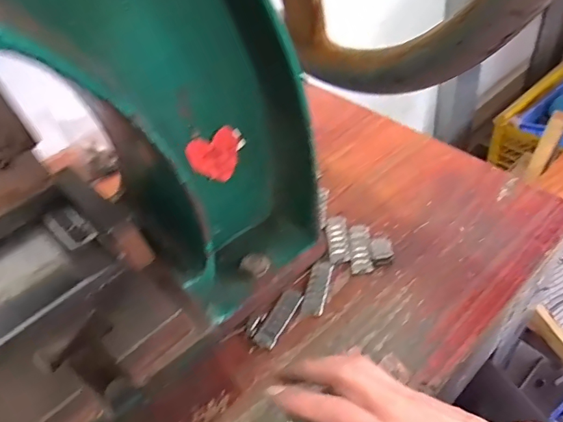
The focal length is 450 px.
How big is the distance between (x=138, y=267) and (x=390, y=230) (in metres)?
0.216

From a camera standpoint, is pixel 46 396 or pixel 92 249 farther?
pixel 92 249

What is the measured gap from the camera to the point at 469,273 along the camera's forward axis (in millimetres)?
358

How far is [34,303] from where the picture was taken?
27.2 centimetres

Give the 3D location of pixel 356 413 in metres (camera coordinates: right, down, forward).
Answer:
(0.040, 0.108, 0.228)

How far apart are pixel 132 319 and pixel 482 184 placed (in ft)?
1.117

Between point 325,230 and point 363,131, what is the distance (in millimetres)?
145

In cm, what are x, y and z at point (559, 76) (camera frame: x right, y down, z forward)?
(85.9, -41.3, 136.2)

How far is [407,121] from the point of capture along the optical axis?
1.193m

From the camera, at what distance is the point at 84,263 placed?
0.941 feet

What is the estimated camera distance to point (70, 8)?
0.247 metres

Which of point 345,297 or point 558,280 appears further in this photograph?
point 558,280

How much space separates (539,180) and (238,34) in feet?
2.038

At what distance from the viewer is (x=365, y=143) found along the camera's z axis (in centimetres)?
49.2

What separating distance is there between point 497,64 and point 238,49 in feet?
4.592

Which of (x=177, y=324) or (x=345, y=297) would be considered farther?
(x=345, y=297)

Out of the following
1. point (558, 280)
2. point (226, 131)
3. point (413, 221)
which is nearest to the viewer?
point (226, 131)

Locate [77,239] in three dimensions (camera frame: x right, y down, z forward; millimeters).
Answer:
(-124, 20, 298)

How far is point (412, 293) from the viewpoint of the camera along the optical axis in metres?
0.357

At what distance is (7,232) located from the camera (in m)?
0.314

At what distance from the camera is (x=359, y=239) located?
1.322 ft

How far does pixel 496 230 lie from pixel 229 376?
0.263 metres

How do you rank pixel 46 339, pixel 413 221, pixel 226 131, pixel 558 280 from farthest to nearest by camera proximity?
pixel 558 280, pixel 413 221, pixel 226 131, pixel 46 339
